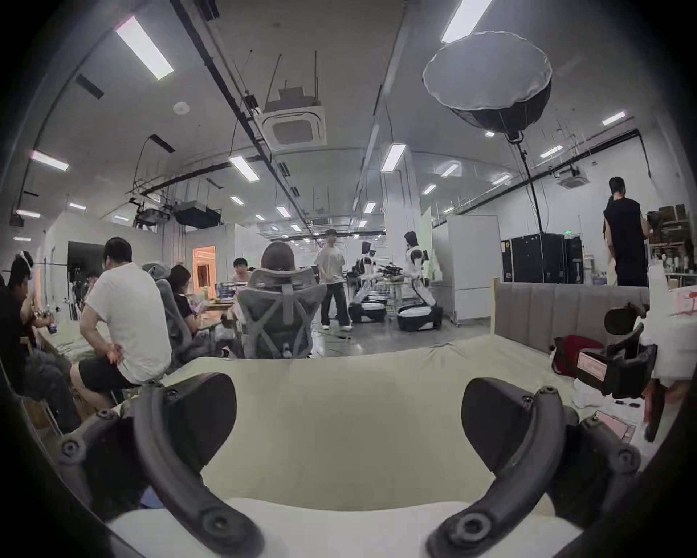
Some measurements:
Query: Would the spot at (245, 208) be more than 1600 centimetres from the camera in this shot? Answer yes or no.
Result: no
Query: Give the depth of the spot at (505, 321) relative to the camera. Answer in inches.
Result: 40.3 inches
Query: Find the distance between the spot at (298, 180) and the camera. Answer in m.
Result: 7.466 metres
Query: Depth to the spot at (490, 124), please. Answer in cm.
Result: 76.2 centimetres
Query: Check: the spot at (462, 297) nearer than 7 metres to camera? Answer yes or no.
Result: yes
